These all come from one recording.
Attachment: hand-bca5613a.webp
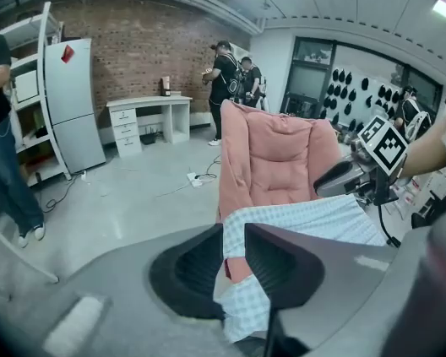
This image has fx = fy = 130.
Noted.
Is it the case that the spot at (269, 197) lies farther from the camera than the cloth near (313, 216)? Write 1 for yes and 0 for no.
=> 1
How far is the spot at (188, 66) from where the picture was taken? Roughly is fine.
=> 1.8 m
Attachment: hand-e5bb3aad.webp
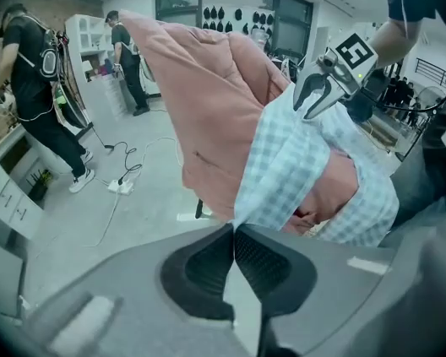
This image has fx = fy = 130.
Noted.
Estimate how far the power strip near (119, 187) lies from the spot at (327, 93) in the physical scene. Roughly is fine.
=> 1.2 m
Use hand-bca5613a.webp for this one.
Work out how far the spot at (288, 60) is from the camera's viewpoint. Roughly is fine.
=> 2.0 m
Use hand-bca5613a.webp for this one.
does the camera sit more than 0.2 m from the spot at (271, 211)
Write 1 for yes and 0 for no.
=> 1
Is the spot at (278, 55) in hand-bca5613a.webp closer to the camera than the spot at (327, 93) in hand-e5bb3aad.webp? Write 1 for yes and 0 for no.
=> 0
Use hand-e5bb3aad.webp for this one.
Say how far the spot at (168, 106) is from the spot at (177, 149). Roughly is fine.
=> 1.0 m
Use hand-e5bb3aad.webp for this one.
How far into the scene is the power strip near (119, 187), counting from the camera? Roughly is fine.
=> 0.8 m
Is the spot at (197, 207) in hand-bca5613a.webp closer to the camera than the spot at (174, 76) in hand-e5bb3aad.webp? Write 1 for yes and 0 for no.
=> 0
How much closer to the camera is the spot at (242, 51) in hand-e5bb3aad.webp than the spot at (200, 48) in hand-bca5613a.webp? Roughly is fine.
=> 1.3 m
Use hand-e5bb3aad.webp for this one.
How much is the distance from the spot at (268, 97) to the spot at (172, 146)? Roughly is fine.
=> 1.0 m
